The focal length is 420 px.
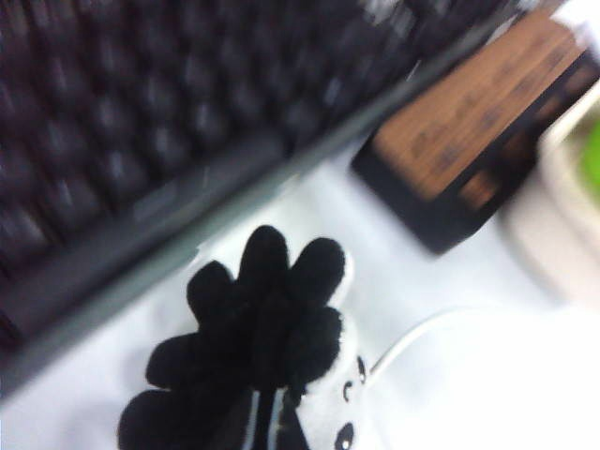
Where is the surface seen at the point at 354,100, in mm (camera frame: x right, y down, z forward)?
(22, -59, 200)

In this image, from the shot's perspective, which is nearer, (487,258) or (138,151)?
(138,151)

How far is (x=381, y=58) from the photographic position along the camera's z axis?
0.214 meters

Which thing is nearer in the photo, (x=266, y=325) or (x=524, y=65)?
(x=266, y=325)

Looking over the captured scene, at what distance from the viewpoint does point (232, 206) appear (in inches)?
6.77

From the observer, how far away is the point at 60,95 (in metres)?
0.150

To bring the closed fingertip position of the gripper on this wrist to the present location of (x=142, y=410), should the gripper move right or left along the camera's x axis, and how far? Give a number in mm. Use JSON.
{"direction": "left", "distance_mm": 35}

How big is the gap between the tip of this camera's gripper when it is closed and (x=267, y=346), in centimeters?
2.1

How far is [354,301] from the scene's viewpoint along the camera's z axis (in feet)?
0.669

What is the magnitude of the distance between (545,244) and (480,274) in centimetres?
3.6

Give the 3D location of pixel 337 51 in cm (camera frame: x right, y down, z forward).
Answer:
(1.4, -8.3, 20.3)

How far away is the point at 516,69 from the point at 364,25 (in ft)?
0.340

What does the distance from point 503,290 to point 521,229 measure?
0.117 feet

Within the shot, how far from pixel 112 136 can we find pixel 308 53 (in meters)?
0.095

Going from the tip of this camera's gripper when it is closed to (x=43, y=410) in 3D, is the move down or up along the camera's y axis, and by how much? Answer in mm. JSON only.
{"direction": "down", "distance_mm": 27}

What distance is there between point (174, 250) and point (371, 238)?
0.102 m

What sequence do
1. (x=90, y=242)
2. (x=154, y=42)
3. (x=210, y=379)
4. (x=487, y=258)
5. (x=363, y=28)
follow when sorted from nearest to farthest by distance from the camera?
1. (x=210, y=379)
2. (x=90, y=242)
3. (x=154, y=42)
4. (x=363, y=28)
5. (x=487, y=258)

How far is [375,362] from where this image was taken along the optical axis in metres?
0.196

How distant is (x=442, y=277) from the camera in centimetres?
22.5

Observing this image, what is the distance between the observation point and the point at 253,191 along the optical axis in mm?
177

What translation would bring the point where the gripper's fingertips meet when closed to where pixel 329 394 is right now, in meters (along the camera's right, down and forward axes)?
(0.014, 0.001, 0.004)

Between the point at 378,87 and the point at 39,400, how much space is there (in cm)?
19.2

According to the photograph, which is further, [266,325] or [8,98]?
[8,98]

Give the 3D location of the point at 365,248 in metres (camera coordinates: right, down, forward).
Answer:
(0.029, 0.012, 0.217)

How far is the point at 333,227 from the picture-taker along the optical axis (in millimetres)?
216

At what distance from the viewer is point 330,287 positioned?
12.2cm

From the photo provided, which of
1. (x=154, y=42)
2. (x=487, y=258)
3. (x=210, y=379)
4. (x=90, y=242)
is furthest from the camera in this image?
(x=487, y=258)
